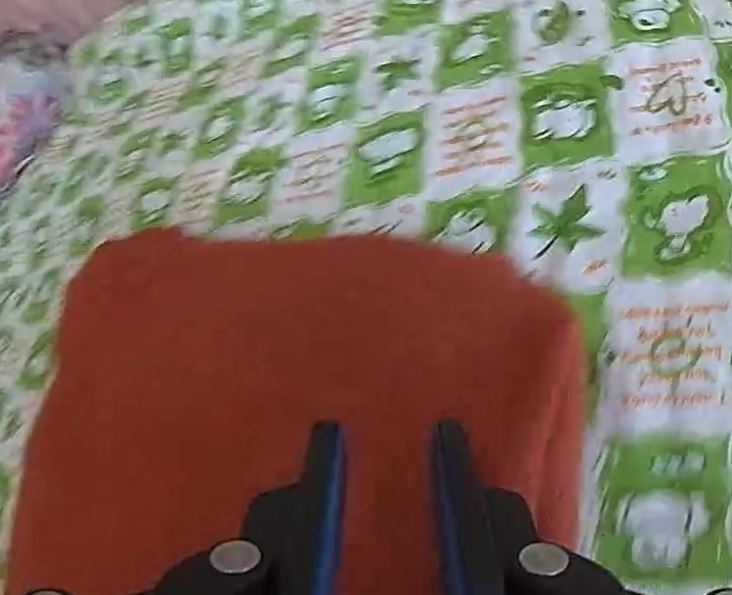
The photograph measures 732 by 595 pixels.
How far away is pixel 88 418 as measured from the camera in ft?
0.747

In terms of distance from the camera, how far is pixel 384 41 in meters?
0.294

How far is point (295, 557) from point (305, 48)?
302 millimetres

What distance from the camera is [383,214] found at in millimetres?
254

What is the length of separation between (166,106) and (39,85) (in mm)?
250

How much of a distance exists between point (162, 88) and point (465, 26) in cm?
24.7

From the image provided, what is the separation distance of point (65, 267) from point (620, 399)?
0.362 m

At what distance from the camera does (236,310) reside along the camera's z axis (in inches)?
8.49

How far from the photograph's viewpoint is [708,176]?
181 millimetres

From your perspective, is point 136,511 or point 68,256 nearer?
point 136,511

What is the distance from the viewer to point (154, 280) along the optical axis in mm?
255

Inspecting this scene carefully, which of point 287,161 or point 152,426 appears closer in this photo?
point 152,426

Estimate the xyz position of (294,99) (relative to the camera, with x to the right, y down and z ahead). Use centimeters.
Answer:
(-3.8, -10.4, 31.7)

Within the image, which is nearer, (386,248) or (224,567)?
(224,567)

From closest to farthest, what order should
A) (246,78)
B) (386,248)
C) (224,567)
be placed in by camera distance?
1. (224,567)
2. (386,248)
3. (246,78)

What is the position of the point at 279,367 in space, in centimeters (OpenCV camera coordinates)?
(-2.6, 2.1, 18.7)

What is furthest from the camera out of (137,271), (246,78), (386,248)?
(246,78)

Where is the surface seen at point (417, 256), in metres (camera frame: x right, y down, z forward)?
(0.015, -0.012, 0.182)

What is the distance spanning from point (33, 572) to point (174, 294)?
0.130 meters

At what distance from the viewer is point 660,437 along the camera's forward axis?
0.516ft

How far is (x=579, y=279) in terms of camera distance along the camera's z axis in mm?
194

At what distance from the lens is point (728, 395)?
15.2 cm

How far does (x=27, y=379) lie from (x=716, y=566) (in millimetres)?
380
